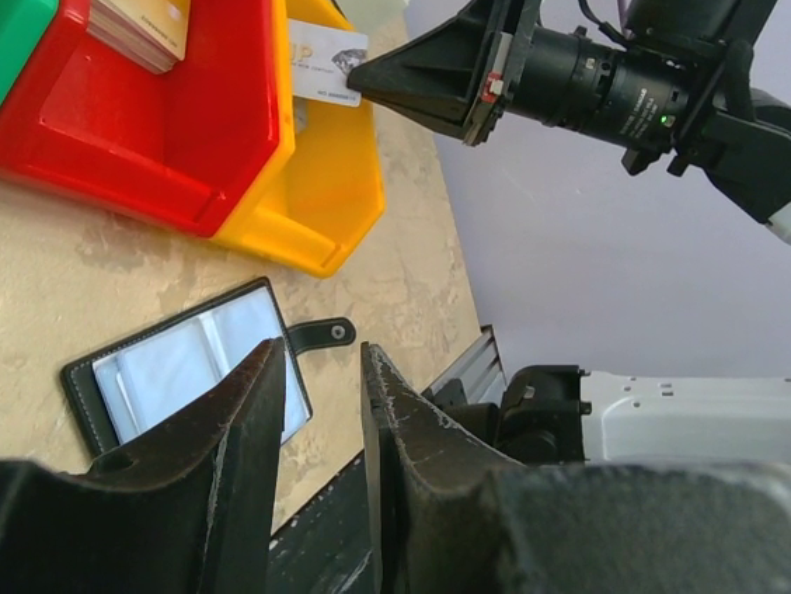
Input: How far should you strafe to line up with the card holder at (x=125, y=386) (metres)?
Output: Roughly 0.096 meters left for the card holder.
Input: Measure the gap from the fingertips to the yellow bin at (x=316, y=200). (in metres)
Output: 0.261 meters.
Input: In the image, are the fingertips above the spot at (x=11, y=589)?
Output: Yes.
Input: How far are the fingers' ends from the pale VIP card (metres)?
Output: Around 0.265 meters, I'd say.
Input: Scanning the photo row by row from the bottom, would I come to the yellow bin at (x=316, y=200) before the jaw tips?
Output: No.
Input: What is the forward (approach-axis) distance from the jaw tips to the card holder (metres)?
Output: Roughly 0.045 meters ahead of the tips.
